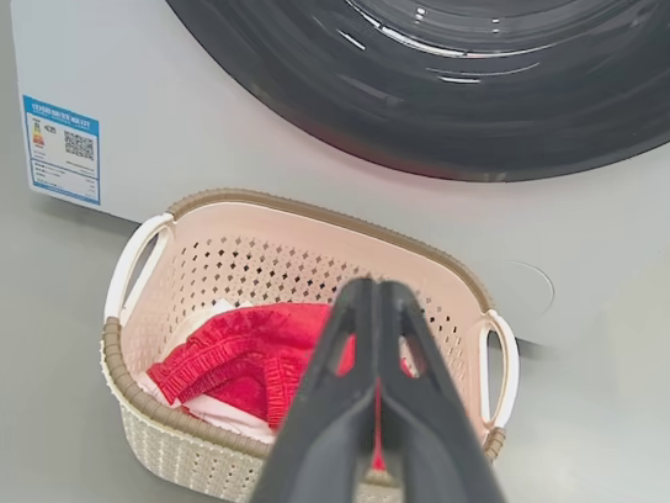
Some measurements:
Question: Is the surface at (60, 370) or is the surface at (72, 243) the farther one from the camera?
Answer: surface at (72, 243)

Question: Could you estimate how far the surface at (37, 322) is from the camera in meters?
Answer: 0.520

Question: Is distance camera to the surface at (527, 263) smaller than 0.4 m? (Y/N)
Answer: N

